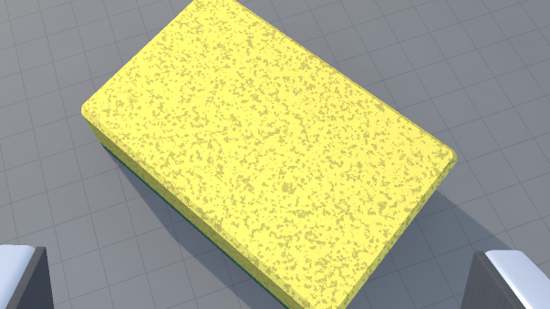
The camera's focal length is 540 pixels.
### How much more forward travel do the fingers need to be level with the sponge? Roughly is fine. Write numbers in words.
Seven centimetres.

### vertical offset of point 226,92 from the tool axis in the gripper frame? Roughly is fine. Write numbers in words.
One centimetre up.

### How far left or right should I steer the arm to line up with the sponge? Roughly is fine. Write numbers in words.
One centimetre right.

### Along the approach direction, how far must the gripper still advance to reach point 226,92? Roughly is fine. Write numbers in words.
Nine centimetres.

